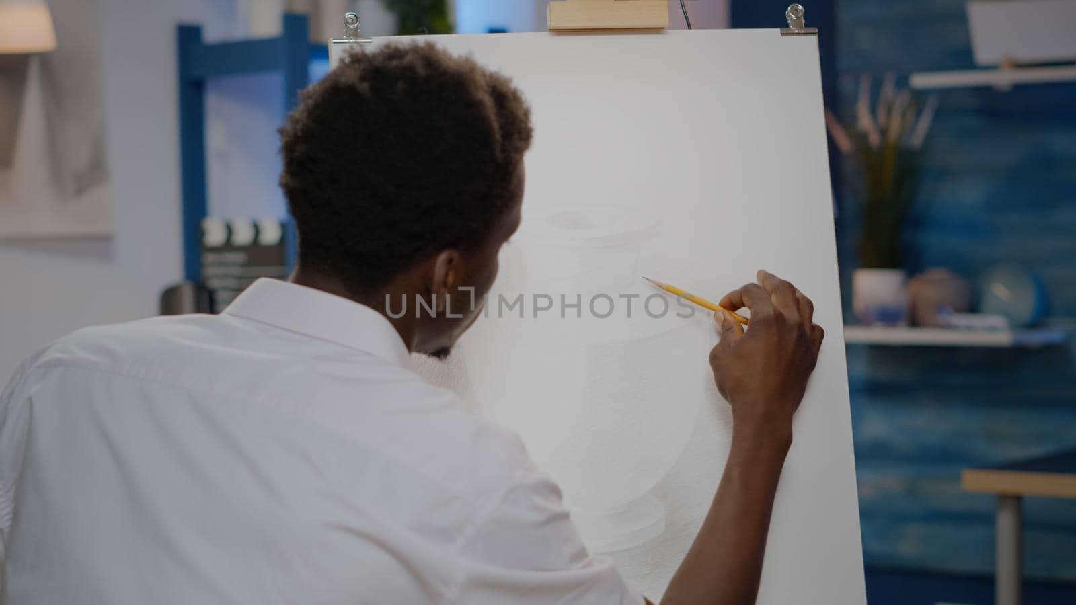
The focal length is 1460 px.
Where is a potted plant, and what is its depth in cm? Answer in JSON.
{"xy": [884, 191], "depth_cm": 259.2}
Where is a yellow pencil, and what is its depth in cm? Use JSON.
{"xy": [695, 299], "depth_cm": 145.8}
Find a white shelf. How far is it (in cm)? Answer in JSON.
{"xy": [950, 336], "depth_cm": 248.4}
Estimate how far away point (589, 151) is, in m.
1.507
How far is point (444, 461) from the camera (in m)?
1.135
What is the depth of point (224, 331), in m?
1.199
